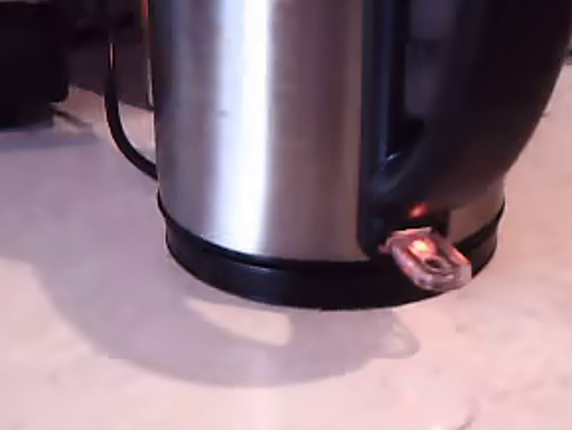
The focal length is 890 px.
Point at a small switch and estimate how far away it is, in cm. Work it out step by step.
Position in the image: (429, 261)
Endpoints: (401, 231), (458, 288)
Size in pixels = sqrt((458 - 401)^2 + (288 - 231)^2) = 81 px
Physical size ≈ 2.9 cm
Depth = focal length * physical size / size in pixels = 890 * 2.9 / 81 = 31.9 cm
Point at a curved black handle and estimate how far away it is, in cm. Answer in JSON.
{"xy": [505, 34], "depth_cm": 22.6}
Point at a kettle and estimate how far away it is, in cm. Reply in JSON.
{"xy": [257, 50], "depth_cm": 29.4}
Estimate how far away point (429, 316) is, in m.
0.340
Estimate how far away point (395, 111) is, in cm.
27.6
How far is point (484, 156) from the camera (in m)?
0.259
